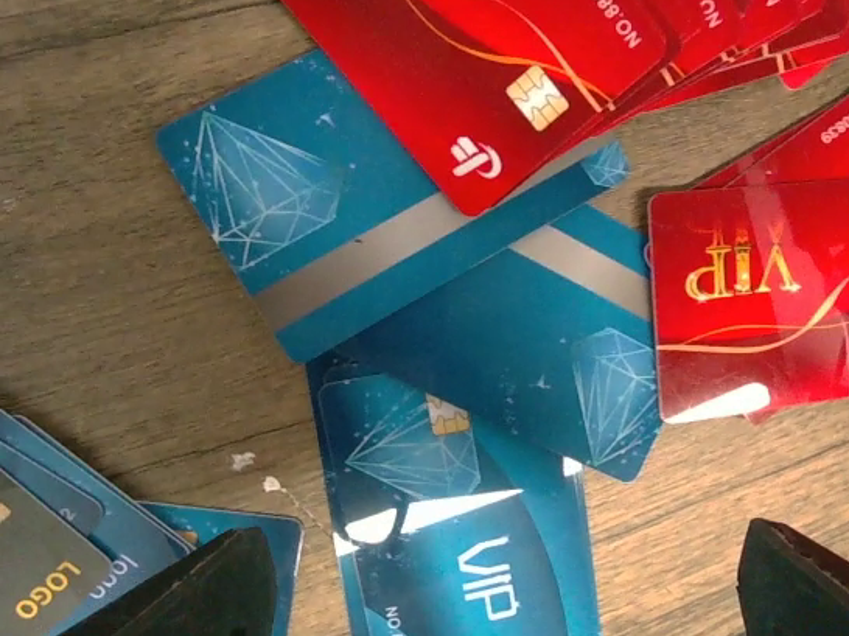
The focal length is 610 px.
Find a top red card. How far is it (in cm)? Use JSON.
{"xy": [489, 78], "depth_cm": 12.3}
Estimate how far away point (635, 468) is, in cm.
14.4
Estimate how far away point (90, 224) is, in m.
0.123
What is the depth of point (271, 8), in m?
0.123
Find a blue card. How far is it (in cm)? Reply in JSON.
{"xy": [327, 218], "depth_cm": 12.6}
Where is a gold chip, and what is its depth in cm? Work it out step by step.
Position in the image: (534, 92)
Edge pixels: (520, 77), (555, 119)
Apparent size = √((555 − 520)² + (119 − 77)²) = 55 px
Physical size ≈ 1.1 cm
Distance from the camera = focal length × physical size / apparent size = 610 × 1.1 / 55 = 12.2 cm
